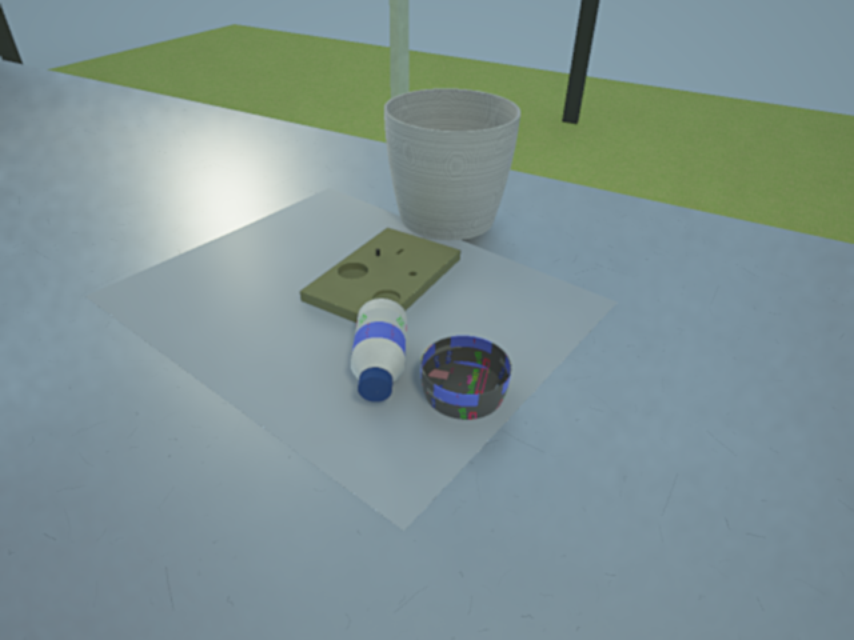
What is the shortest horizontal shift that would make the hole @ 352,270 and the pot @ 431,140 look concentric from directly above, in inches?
Roughly 8 in
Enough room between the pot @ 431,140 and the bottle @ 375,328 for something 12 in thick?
No
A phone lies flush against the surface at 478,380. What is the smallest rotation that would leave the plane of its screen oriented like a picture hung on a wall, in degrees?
Roughly 90 deg
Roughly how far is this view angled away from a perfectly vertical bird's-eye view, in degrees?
Roughly 53 deg
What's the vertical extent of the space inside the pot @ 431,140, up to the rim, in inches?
Roughly 6 in
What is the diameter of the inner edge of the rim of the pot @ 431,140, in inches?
Roughly 6 in
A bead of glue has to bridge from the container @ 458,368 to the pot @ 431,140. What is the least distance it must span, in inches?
Roughly 9 in
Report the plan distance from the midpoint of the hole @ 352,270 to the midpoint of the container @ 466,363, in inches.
Roughly 8 in
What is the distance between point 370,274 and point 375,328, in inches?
Roughly 6 in
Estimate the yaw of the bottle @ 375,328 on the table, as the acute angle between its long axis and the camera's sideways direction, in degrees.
Roughly 90 deg
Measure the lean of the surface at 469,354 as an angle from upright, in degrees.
Roughly 8 deg
